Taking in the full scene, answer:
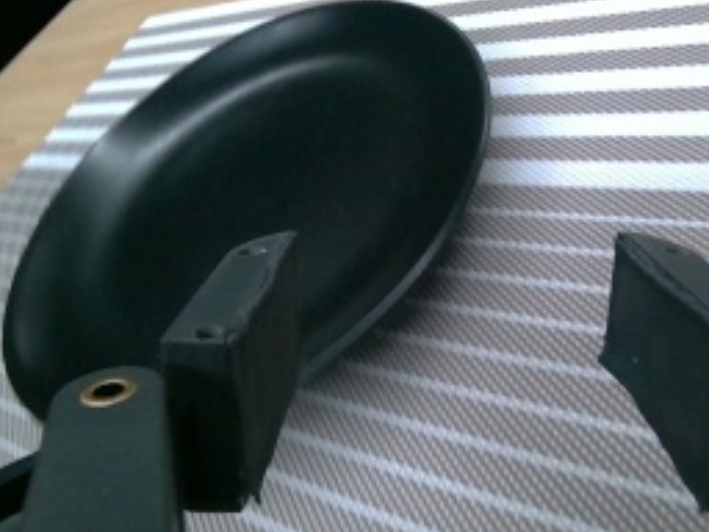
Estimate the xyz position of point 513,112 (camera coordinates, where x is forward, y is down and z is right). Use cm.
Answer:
(22.6, -5.9, 6.2)

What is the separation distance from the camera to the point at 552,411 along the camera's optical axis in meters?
0.16

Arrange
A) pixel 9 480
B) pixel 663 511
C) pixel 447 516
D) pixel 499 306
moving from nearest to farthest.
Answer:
pixel 9 480 < pixel 663 511 < pixel 447 516 < pixel 499 306

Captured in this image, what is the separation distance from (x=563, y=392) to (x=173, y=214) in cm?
19.3

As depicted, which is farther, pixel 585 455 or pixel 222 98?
pixel 222 98

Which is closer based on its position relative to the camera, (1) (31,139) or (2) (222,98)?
(2) (222,98)

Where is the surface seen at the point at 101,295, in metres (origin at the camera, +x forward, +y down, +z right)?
(0.261, 0.012, -0.105)

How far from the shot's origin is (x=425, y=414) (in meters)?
0.17

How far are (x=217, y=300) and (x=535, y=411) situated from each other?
0.355ft

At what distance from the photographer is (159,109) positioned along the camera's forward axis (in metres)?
0.31

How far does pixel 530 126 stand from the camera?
21.9 cm

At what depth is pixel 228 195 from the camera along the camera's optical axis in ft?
0.89

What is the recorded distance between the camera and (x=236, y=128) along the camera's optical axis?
293 millimetres

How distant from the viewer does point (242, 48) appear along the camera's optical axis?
0.986 ft

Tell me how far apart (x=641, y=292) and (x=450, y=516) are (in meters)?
0.09

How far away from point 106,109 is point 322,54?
0.18 meters

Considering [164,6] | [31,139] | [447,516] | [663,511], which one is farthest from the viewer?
[164,6]

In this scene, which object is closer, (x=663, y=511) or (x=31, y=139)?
(x=663, y=511)

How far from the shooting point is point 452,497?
6.20 inches

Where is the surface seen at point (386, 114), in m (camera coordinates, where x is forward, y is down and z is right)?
(0.245, -0.062, 0.014)

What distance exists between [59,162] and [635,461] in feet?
1.19

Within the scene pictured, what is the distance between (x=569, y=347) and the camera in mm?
165

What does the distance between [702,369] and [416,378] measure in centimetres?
11.4
